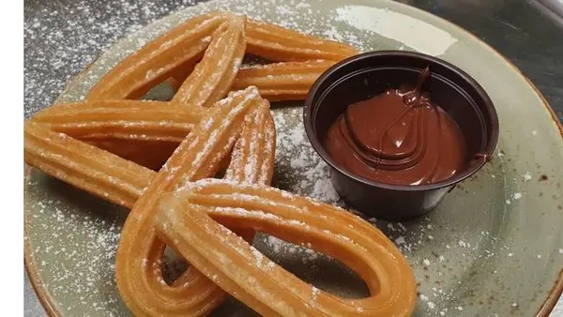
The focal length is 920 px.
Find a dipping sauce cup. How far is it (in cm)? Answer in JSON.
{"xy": [382, 165], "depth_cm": 32.6}
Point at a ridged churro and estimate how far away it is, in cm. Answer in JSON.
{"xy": [120, 119], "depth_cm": 34.1}
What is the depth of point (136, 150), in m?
0.348
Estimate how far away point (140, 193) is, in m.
0.323
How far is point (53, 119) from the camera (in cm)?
34.6
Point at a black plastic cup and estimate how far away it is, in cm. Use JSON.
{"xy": [384, 79], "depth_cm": 35.4}
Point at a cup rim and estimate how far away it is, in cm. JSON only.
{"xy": [384, 185], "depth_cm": 31.5}
